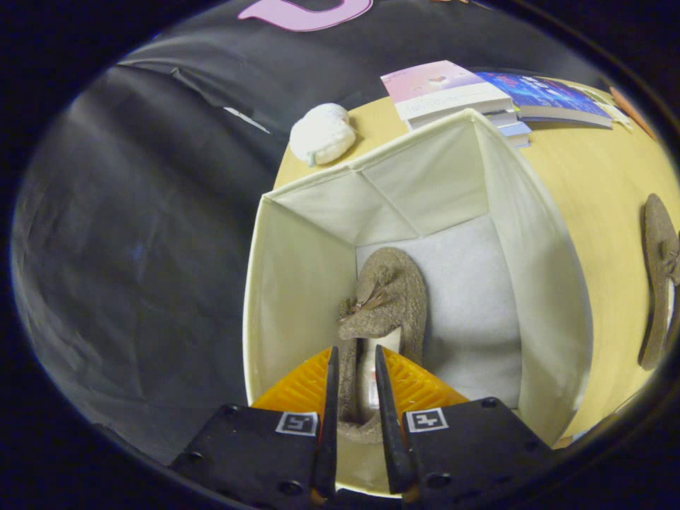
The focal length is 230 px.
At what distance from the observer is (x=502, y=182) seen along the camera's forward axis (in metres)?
0.12

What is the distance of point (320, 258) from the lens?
0.795 ft

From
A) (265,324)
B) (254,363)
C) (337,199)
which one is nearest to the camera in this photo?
(254,363)

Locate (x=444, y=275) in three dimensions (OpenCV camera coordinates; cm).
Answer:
(11.9, 2.6, 24.6)

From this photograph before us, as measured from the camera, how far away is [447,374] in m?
0.21

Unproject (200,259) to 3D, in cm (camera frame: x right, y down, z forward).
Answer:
(-34.5, 0.9, 49.9)

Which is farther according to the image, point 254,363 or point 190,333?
point 190,333

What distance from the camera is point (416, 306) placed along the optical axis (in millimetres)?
209

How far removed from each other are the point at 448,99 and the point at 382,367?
0.34 meters

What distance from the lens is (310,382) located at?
0.10 m

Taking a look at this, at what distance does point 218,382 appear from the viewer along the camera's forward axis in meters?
0.45

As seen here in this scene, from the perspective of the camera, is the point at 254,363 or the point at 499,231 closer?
the point at 254,363

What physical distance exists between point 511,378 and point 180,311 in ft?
2.03

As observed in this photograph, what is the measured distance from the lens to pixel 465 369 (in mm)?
196

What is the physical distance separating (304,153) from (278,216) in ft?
0.81

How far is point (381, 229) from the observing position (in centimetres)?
26.0

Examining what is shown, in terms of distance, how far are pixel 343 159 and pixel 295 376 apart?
1.383 ft

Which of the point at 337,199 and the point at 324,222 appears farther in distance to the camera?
the point at 324,222

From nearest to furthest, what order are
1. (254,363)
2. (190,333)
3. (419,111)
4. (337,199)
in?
(254,363)
(337,199)
(419,111)
(190,333)

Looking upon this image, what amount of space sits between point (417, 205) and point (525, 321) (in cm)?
16.1

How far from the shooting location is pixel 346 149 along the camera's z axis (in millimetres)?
390

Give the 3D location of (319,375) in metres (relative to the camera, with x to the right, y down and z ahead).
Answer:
(-0.012, 0.071, 0.104)

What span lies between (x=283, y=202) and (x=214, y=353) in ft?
1.65
